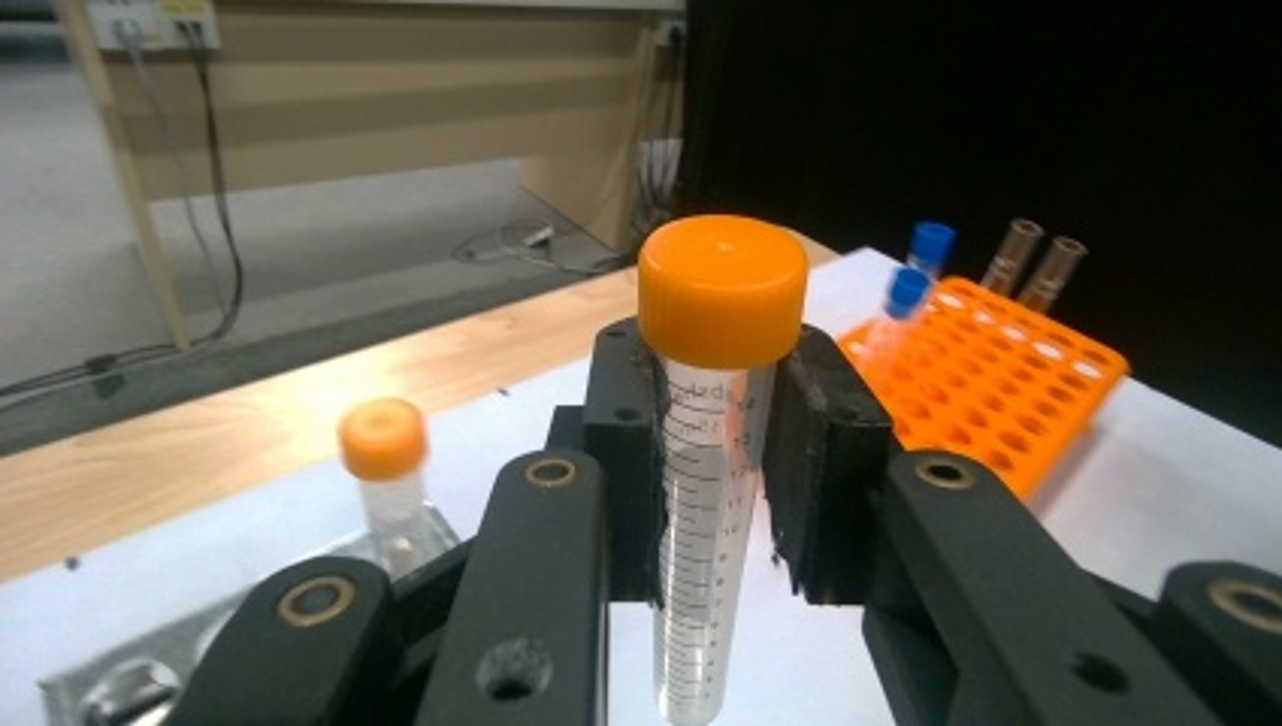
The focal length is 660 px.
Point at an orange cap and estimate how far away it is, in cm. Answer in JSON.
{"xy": [724, 264], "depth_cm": 8.4}
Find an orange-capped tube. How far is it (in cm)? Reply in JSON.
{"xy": [379, 428], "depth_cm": 16.4}
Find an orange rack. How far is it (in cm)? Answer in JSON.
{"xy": [996, 385], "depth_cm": 37.0}
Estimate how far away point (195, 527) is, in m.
0.278
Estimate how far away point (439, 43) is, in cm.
139.7
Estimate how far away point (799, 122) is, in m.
1.347
